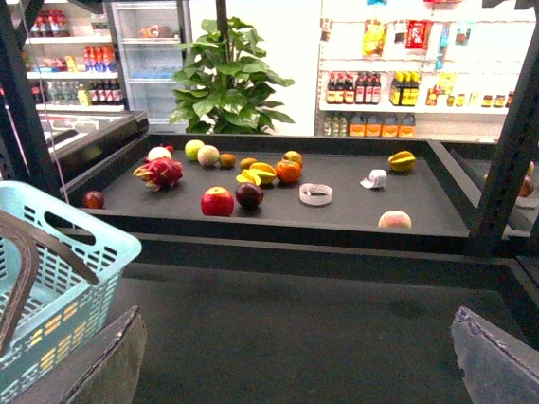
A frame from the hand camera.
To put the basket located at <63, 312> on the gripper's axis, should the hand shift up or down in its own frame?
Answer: down
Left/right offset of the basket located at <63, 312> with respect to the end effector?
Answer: 24.1 centimeters left
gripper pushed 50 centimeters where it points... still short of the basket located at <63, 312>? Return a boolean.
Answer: false
